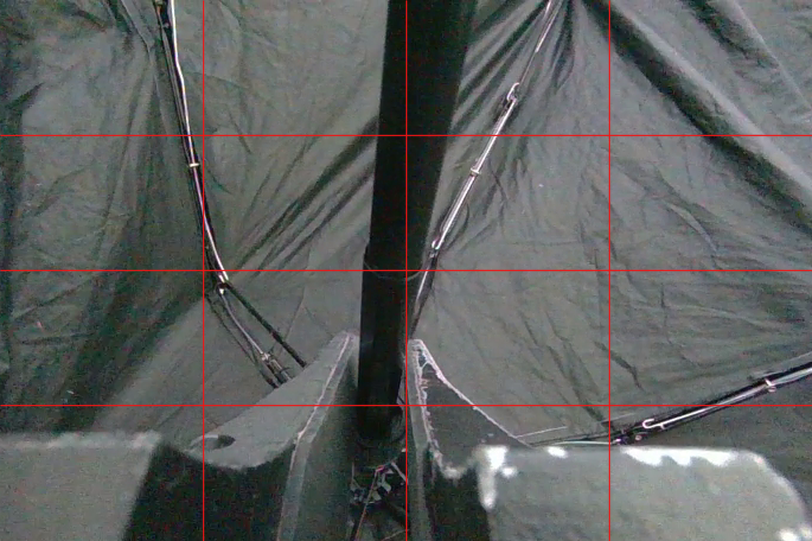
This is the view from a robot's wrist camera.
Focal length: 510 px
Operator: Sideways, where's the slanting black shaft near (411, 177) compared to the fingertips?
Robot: 0.7 cm right.
